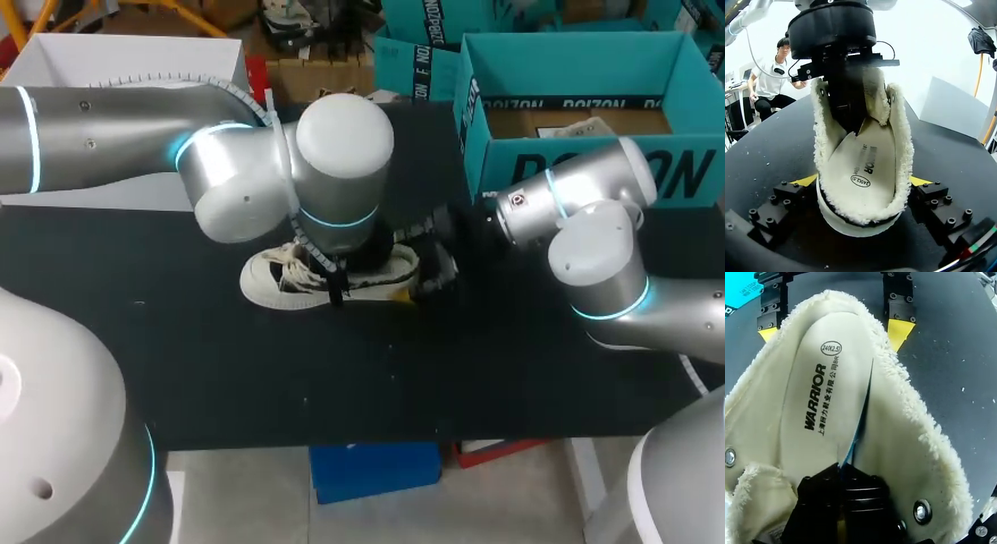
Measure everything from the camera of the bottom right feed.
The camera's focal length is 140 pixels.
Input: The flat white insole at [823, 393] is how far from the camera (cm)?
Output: approx. 9.2 cm
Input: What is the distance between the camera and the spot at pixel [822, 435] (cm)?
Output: approx. 9.1 cm
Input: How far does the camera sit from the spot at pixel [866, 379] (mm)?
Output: approx. 92 mm
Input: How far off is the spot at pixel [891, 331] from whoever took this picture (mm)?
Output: approx. 85 mm
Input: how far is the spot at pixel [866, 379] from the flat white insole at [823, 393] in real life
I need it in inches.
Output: approx. 1.2 in
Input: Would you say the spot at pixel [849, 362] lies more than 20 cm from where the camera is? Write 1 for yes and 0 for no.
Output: 0
